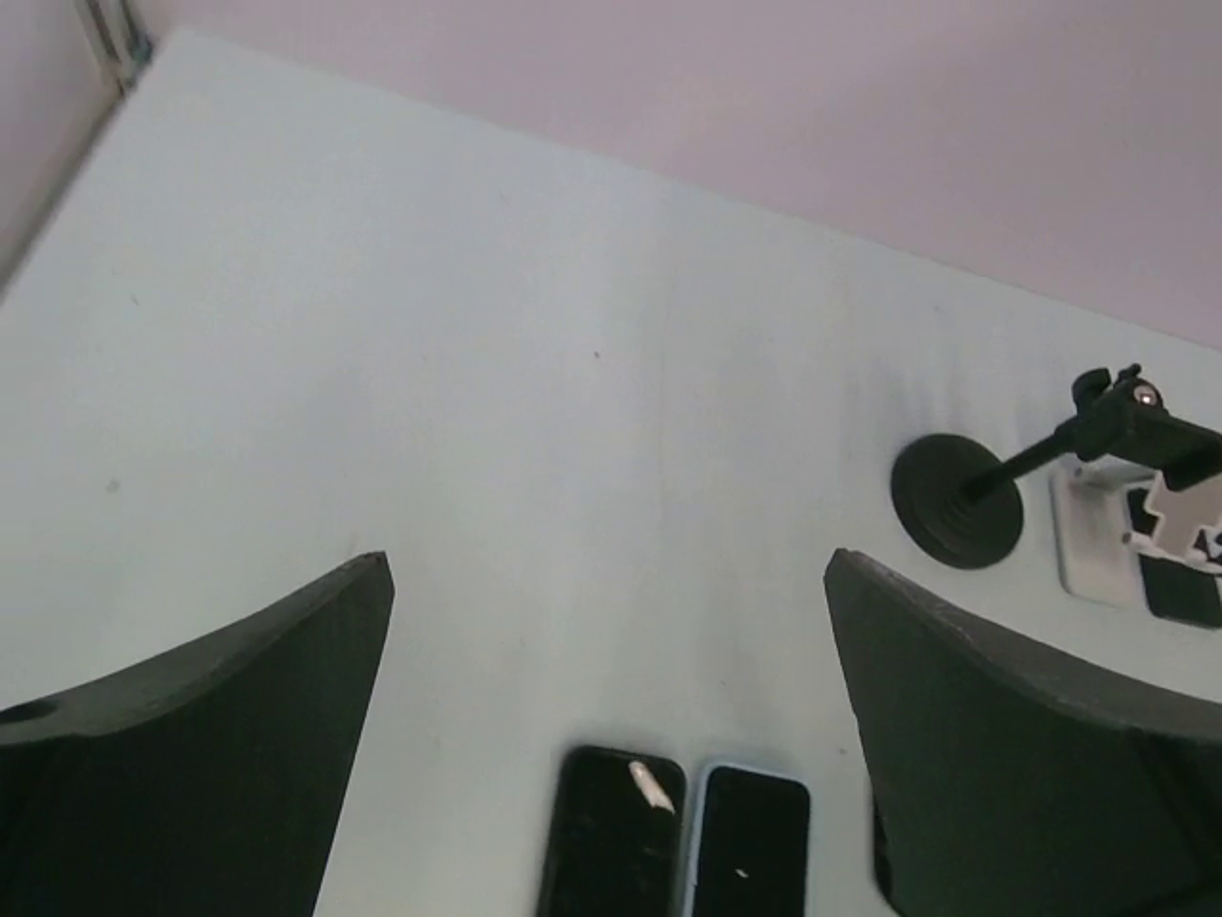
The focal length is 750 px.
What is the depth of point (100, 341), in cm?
46.6
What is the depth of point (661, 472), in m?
0.54
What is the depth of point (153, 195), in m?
0.52
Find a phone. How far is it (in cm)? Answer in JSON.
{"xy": [617, 816], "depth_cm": 42.5}
